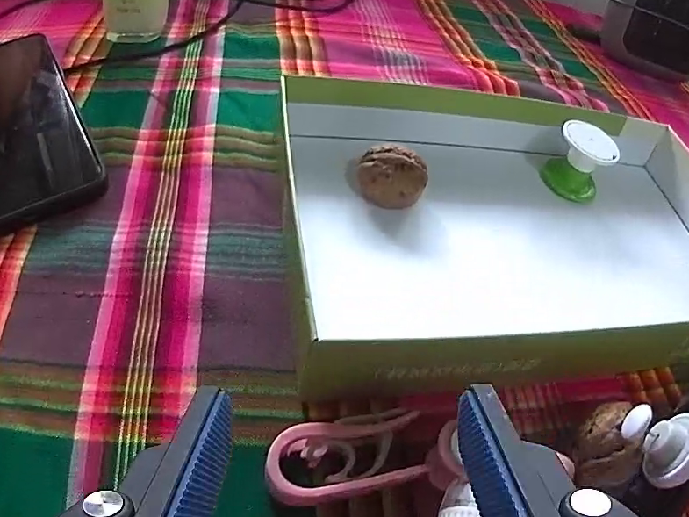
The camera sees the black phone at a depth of 214 mm.
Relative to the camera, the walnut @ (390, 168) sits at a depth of 226 mm.
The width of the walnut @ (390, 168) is 30 mm.
